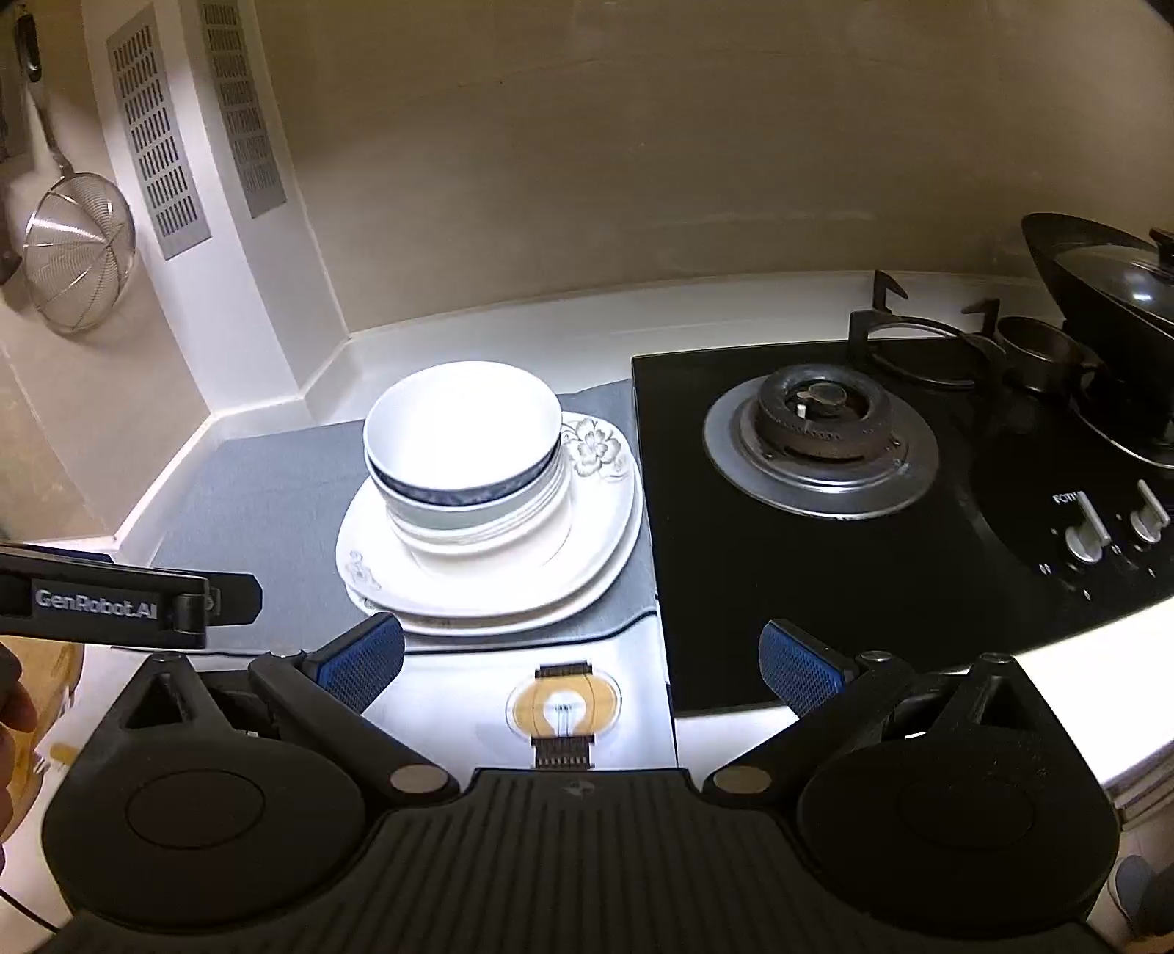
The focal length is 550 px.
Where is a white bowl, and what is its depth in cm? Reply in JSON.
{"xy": [454, 435], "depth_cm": 31.1}
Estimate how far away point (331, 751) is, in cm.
6.2
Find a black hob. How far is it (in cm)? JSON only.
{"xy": [972, 568], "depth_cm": 31.2}
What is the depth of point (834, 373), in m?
0.450
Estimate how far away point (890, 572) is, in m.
0.327
